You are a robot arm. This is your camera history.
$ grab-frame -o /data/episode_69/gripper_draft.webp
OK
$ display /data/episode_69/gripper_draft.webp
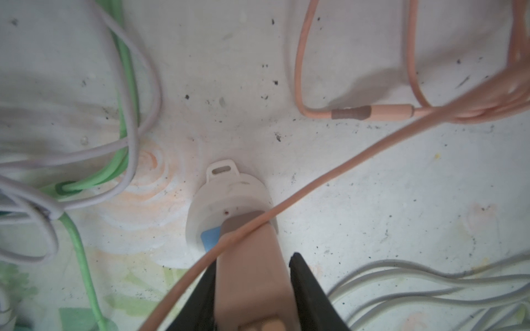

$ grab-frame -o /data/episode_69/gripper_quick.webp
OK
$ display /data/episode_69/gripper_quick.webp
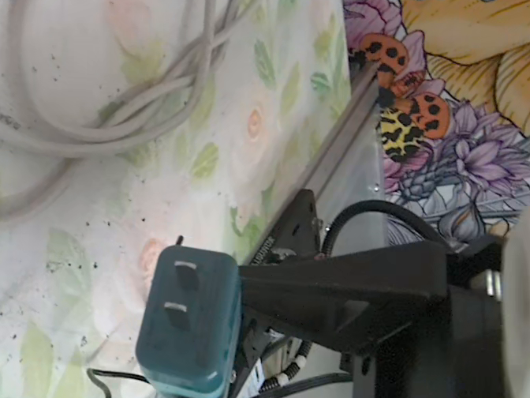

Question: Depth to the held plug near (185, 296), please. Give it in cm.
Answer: The camera is 16.9 cm from the held plug near (185, 296).

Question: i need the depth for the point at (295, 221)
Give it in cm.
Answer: Roughly 50.5 cm.

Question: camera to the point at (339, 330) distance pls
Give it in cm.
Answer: I'd estimate 22.8 cm.

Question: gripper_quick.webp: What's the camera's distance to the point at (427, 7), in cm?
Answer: The point at (427, 7) sits about 64.7 cm away.

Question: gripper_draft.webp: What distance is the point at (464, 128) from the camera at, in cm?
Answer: The depth is 13.9 cm.

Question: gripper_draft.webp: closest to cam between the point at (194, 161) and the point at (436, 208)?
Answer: The point at (194, 161) is nearer.

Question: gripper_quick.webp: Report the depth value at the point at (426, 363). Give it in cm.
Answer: Close to 19.9 cm.

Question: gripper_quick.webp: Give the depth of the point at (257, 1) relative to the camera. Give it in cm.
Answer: 39.5 cm, roughly.

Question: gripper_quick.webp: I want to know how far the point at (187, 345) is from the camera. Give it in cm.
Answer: That's 16.3 cm.

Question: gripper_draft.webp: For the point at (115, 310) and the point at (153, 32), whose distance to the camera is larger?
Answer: I'd go with the point at (115, 310).

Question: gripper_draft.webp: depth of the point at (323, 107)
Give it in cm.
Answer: 11.9 cm from the camera.

